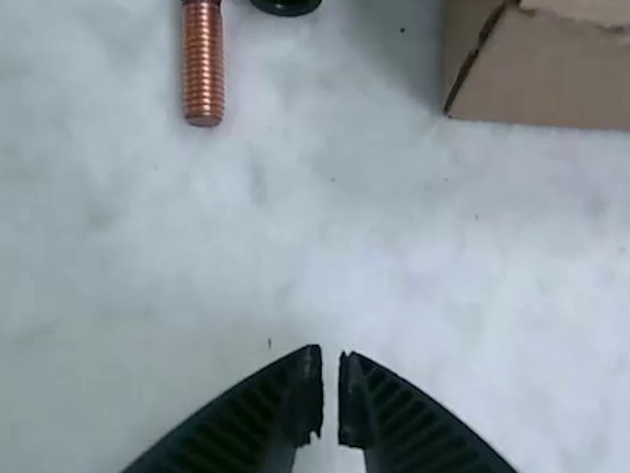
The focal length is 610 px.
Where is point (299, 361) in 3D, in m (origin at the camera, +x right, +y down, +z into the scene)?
(-0.003, 0.026, 0.125)

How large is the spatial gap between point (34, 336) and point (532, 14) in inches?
4.98

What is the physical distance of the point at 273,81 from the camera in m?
0.157

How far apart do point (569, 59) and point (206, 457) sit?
10.1 centimetres

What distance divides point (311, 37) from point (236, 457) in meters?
0.105

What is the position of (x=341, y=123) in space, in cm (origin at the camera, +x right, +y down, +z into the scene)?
(0.7, -2.8, 15.6)

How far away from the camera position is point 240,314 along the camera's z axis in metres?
0.148

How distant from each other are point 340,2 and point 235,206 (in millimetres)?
59

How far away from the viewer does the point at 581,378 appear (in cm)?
14.4

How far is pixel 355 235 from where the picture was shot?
0.151 metres

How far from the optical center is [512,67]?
0.129 m

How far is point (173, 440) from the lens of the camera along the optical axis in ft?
0.332

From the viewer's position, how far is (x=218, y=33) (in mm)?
154

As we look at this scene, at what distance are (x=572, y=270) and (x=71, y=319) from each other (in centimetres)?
12.1

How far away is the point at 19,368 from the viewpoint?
14.6 centimetres

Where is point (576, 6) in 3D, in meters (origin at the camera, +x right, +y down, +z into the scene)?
(0.045, -0.040, 0.107)

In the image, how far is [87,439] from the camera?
14.3 centimetres

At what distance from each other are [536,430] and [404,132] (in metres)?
0.080
